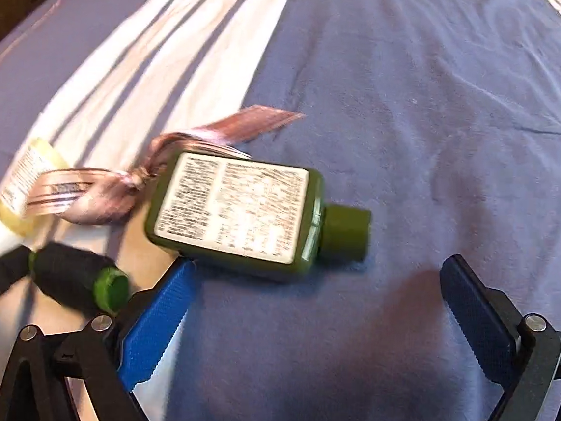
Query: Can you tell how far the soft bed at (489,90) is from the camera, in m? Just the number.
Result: 0.177
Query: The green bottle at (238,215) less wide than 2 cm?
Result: No
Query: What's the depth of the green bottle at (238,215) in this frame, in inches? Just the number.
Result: 4.0
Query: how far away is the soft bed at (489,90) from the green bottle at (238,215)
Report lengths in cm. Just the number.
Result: 17.9
